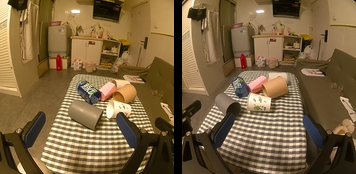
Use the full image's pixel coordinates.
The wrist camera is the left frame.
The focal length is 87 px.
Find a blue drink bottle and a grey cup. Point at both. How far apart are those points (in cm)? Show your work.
Blue drink bottle: pixel (89, 92), depth: about 33.9 cm
Grey cup: pixel (85, 114), depth: about 24.3 cm
Gap across the image: about 6.4 cm
Depth gap = 33.9 - 24.3 = 9.6 cm
Straight-line distance = sqrt(gap across the image^2 + depth gap^2) = sqrt(6.4^2 + 9.6^2) = 11.5 cm
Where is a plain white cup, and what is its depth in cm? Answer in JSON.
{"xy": [121, 83], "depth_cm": 41.0}
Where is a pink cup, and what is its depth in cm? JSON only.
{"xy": [107, 91], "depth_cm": 37.1}
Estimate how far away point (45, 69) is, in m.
1.912
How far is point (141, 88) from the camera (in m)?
0.905
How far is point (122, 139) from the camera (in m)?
0.221
